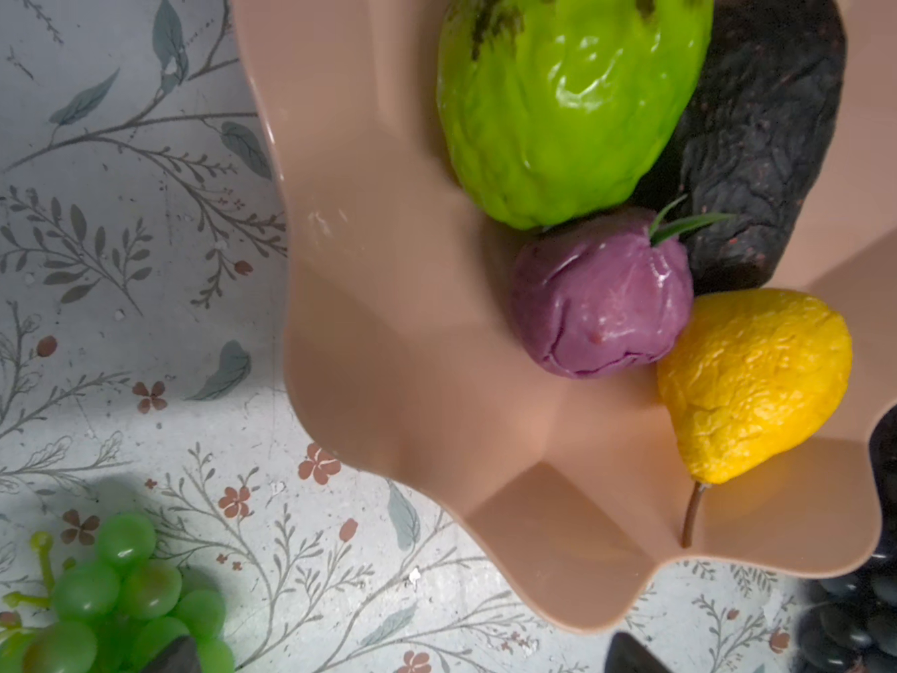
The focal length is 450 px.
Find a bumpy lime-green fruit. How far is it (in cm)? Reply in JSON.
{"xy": [567, 79], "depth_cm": 10.9}
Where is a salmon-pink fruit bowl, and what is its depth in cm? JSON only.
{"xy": [548, 459], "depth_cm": 17.0}
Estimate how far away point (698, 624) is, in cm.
22.1
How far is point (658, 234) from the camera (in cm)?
13.1
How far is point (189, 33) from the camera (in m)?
0.161
